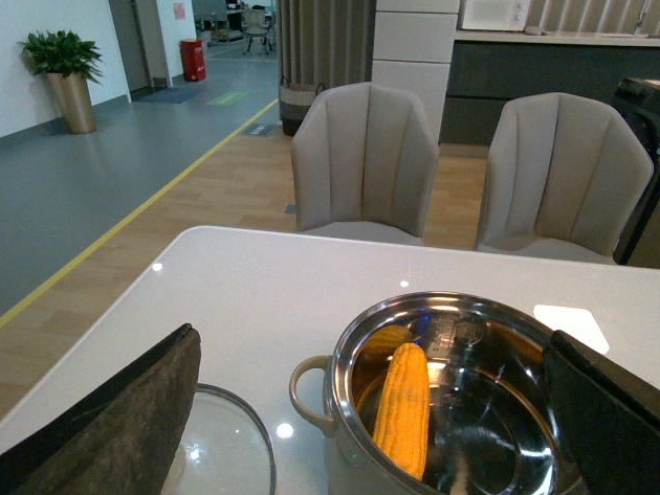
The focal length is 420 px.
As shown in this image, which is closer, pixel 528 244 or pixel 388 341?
pixel 388 341

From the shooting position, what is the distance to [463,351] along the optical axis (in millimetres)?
449

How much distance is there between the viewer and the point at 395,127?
1.355 metres

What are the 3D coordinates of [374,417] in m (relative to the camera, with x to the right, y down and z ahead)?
(0.044, 0.169, 0.412)

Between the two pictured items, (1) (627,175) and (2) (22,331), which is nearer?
(1) (627,175)

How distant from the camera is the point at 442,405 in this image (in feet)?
1.453

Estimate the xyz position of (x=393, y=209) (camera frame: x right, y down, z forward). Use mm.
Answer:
(225, -133, 1485)

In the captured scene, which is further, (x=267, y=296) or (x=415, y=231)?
(x=415, y=231)

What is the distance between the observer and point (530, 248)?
1.390 m

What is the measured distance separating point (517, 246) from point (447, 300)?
1.082 metres

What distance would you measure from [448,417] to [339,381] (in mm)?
151

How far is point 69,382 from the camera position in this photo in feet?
1.730

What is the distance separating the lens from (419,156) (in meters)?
1.329

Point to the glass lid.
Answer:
(222, 446)

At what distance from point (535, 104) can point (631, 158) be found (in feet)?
1.049

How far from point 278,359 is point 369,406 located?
183 mm

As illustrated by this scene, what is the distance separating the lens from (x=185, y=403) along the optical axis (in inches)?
3.59

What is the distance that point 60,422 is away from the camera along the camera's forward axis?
0.218ft
